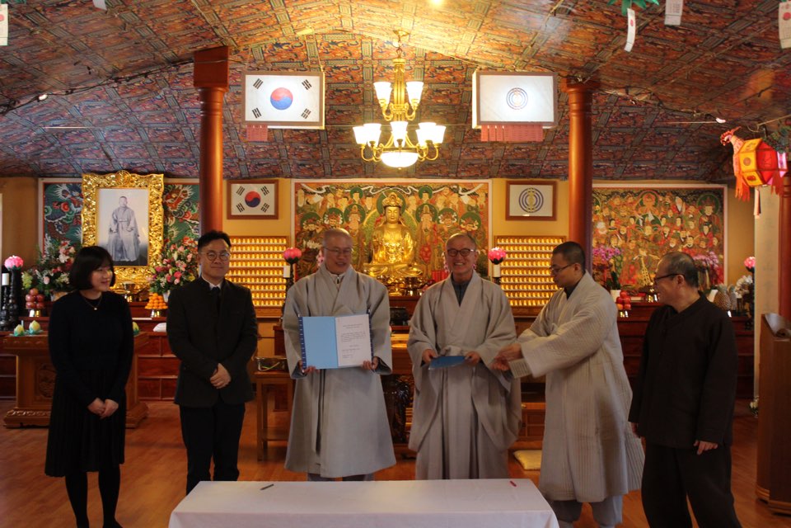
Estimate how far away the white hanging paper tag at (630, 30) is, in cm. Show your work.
Opposite edges: (631, 8), (628, 52)
Physical span: about 22.1 cm
Span in the image = sqrt((631 - 628)^2 + (52 - 8)^2) = 44 px
Focal length: about 780 px
Distance from the camera = focal length * physical span / span in the image = 780 * 22.1 / 44 = 391.8 cm
